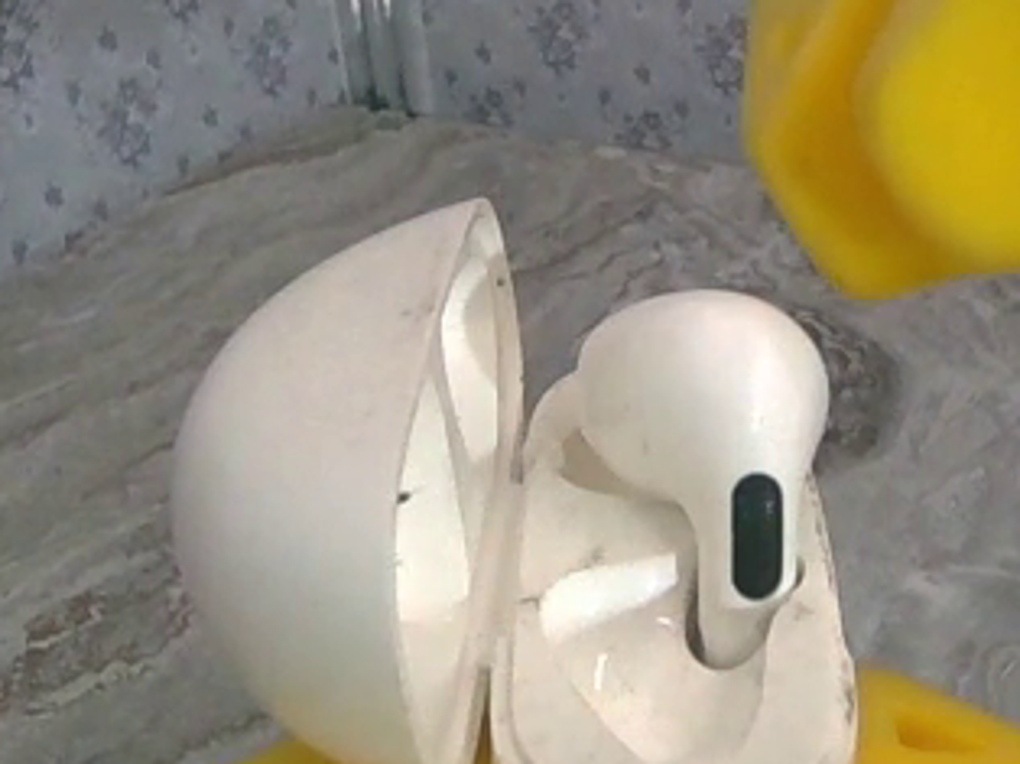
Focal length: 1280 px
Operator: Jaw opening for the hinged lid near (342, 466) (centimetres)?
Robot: 2.0 cm.
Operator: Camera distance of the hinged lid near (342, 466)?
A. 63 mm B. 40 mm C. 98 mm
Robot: A. 63 mm
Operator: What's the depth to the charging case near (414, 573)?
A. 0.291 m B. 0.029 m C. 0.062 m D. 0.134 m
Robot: C. 0.062 m
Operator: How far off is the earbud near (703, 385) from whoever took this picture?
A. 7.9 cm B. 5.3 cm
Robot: A. 7.9 cm
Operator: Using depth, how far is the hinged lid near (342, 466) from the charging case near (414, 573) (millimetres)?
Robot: 6 mm.
